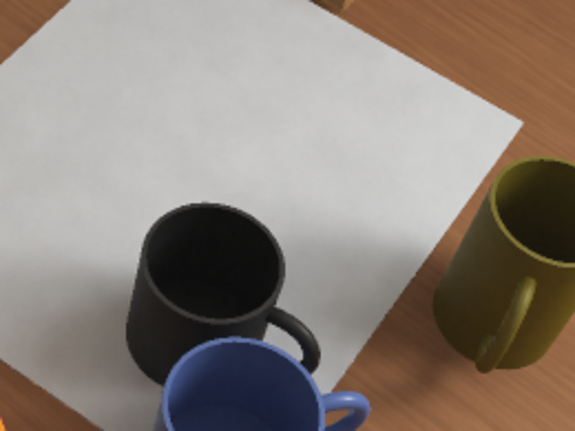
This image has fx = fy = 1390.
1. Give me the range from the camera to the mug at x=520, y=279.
Approximately 805 millimetres
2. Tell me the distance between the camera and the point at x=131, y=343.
Approximately 824 millimetres
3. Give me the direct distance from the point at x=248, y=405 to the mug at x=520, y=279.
Approximately 171 millimetres
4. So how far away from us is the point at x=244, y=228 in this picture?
Approximately 815 millimetres
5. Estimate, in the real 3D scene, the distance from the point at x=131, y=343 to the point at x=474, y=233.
Approximately 212 millimetres
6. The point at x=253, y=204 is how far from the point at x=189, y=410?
Approximately 164 millimetres
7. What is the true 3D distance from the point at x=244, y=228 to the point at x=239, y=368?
Approximately 84 millimetres
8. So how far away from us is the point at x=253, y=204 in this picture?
Approximately 917 millimetres
